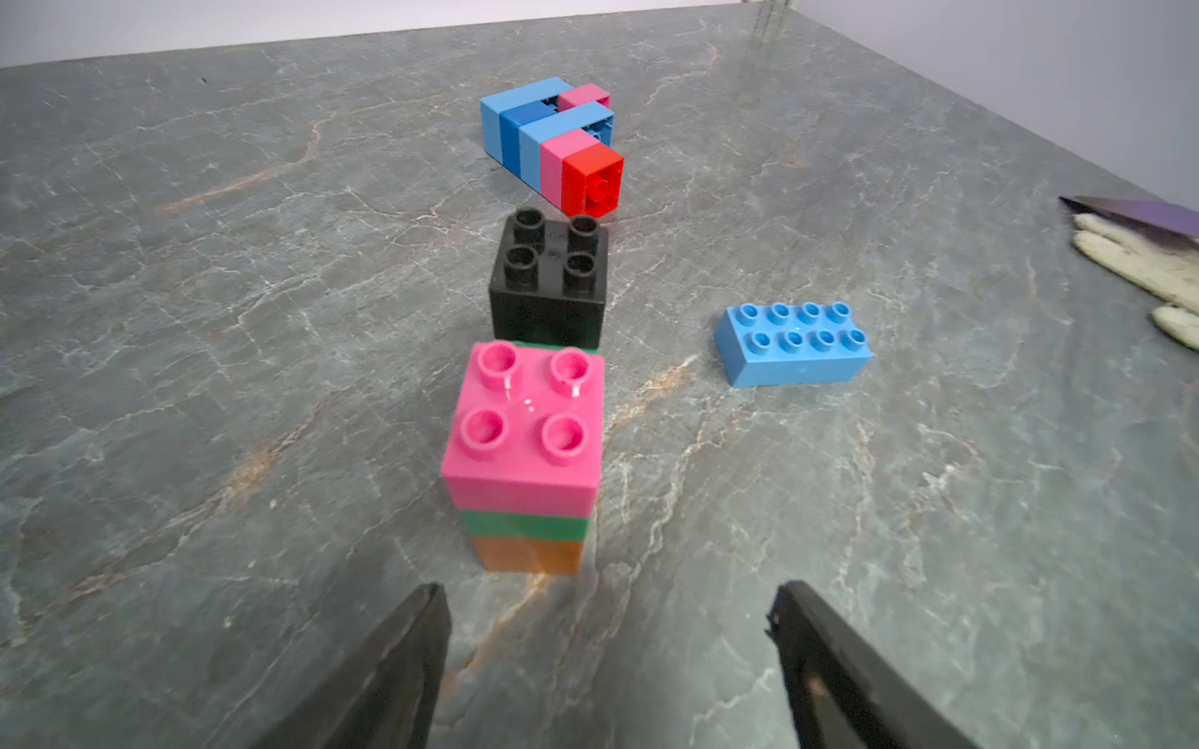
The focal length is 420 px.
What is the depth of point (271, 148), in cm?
26.1
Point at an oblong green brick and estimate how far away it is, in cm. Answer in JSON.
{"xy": [484, 523], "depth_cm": 10.5}
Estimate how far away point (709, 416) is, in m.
0.190
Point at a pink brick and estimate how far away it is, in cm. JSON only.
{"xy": [526, 450], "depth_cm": 8.8}
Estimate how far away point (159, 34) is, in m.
0.315
